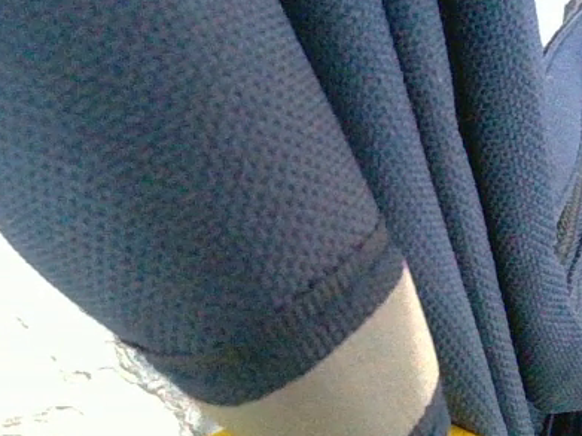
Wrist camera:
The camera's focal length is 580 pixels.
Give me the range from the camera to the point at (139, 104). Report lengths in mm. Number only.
44
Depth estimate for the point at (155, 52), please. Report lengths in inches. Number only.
1.7
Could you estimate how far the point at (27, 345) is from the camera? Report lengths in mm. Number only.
114
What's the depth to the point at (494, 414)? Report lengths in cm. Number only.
7.6
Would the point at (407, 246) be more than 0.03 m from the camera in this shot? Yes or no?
yes
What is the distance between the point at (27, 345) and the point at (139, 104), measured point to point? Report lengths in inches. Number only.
3.4
